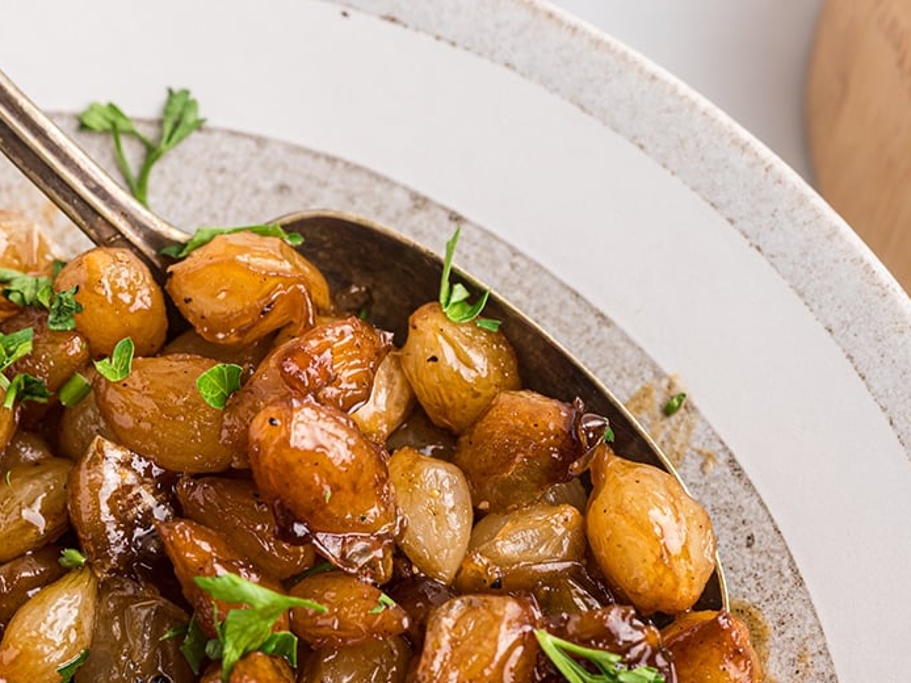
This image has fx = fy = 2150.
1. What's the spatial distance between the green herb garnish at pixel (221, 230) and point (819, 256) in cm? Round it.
roughly 9 cm
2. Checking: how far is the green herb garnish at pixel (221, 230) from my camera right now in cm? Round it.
roughly 34 cm
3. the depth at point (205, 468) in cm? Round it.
roughly 32 cm
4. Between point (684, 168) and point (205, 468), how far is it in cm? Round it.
roughly 9 cm
